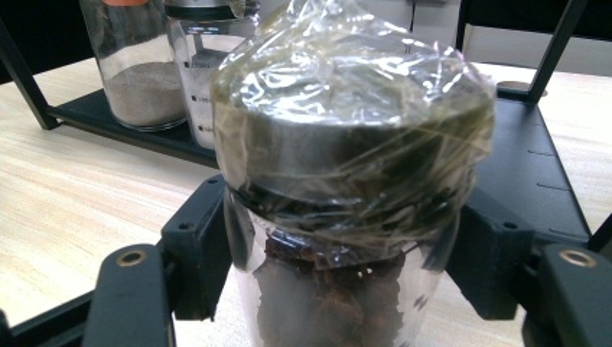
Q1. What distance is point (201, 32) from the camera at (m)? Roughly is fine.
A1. 0.18

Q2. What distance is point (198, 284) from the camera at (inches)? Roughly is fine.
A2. 3

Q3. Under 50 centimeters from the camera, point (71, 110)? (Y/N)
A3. Y

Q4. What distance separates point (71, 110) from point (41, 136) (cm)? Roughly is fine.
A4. 3

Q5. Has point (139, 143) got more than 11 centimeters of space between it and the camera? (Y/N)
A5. Y

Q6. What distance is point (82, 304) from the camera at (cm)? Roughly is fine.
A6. 6

